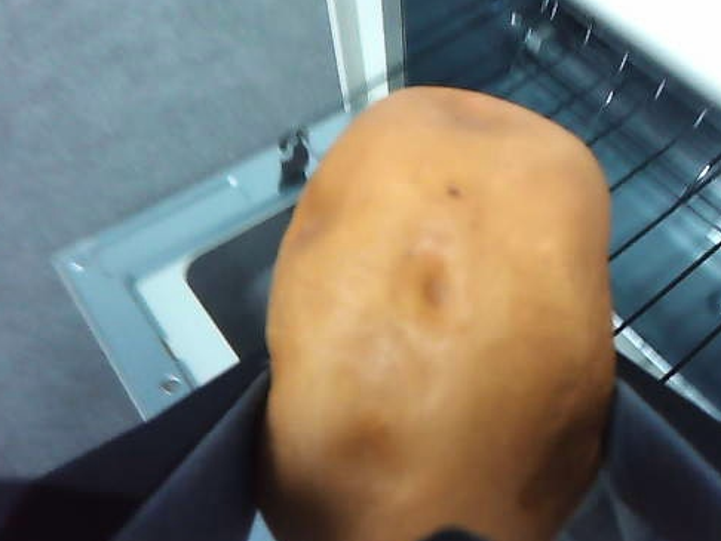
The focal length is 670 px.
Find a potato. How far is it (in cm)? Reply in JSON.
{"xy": [439, 341], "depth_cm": 8.7}
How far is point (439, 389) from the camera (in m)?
0.086
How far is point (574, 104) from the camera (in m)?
0.356
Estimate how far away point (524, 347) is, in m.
0.090
